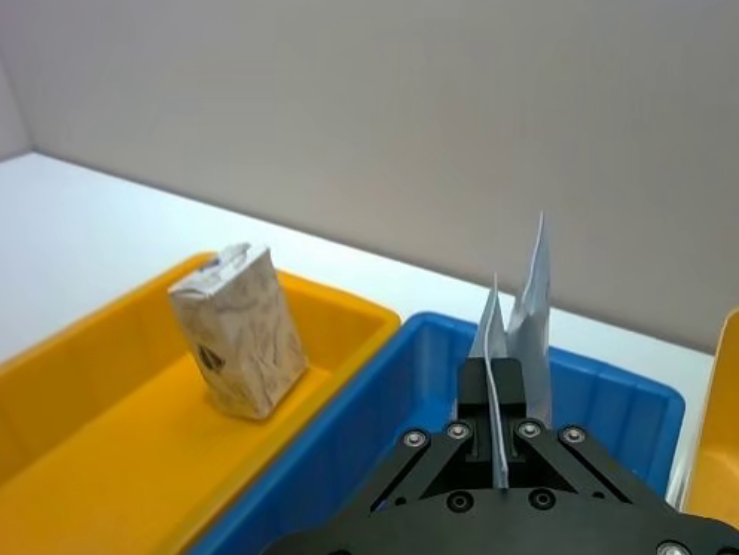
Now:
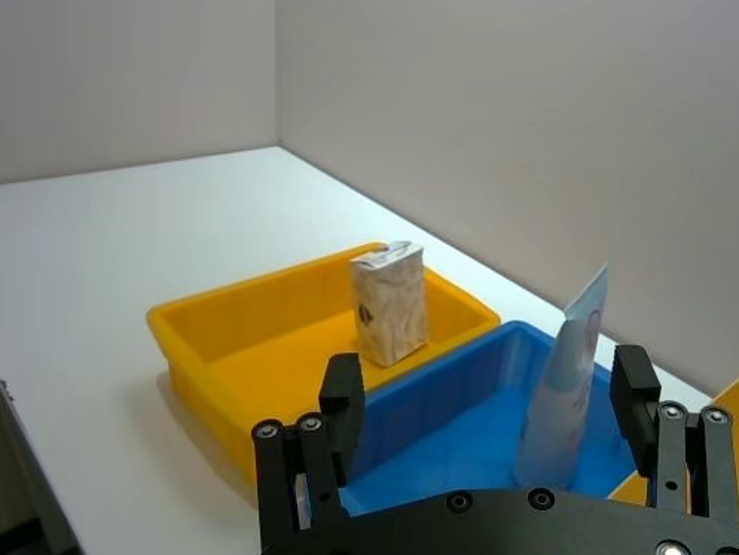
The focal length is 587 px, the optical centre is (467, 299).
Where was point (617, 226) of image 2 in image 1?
[505, 165]
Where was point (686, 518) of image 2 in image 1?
on the gripper
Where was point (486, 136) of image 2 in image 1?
[312, 84]
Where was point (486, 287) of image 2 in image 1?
[359, 275]
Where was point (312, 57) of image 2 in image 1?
[42, 23]
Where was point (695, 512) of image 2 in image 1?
on the gripper
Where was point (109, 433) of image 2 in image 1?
out of view
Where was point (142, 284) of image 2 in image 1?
out of view
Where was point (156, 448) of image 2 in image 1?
out of view
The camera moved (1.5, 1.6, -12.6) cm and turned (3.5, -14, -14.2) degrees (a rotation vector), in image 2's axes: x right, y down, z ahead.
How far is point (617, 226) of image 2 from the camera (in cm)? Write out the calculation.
In image 1: (505, 165)
Lens distortion: small
Corrected for the turn = (505, 165) rotated by (-3.5, 14, 14.2) degrees = (681, 228)
Disparity in x = 681 - 617 = 64 px
Pixels from centre = 681 - 467 = 214 px
Depth = (focal length * move right - pixels from centre * move ahead) / disparity = (587 * 1.5 - 214 * (-12.6)) / 64 = (880.5 - (-2696.4)) / 64 = 3576.9 / 64 = 55.9 cm
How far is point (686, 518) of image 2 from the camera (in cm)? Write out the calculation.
In image 1: it moves with the camera, so can't triangulate
Depth: about 11.2 cm
